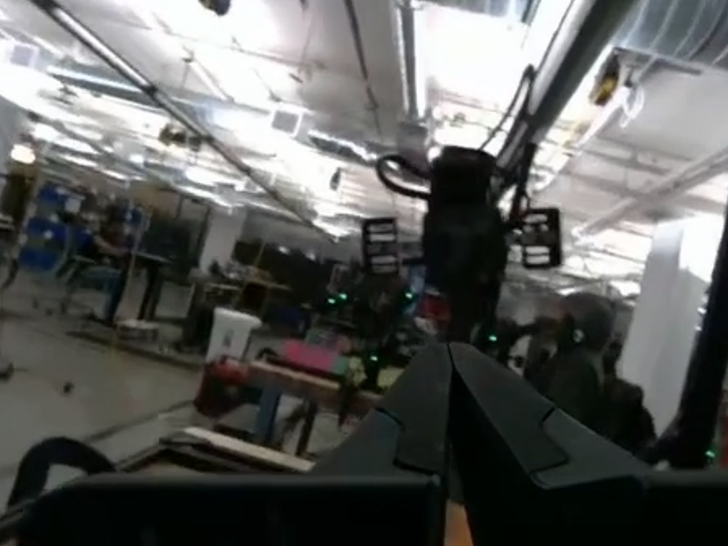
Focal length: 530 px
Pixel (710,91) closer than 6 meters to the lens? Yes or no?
yes

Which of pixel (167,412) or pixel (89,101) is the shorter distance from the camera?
Pixel (167,412) is in front.

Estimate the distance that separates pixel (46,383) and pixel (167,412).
0.87 meters

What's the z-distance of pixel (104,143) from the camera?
About 5.75 meters.

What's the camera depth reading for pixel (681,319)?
It's 4.21 meters away.

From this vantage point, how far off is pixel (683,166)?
I'd say 4.06 meters.

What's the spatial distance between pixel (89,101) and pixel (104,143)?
0.44 meters

